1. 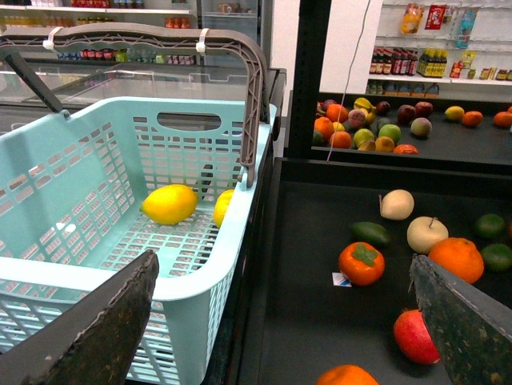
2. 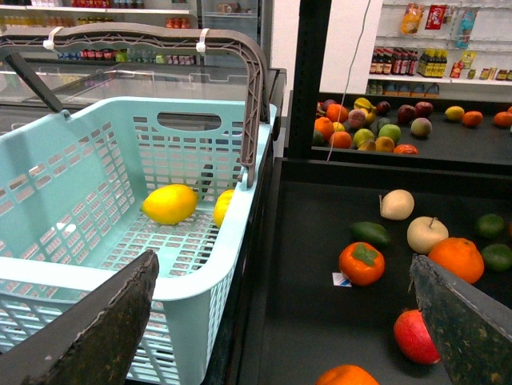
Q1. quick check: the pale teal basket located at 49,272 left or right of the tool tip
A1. left

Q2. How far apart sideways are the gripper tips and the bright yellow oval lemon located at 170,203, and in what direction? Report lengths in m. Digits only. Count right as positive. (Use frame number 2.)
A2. -0.141

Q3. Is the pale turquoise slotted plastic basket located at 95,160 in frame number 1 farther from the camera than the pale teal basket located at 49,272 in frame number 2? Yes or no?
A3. Yes

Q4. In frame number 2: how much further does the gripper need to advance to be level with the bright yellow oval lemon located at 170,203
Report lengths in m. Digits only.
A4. 0.346

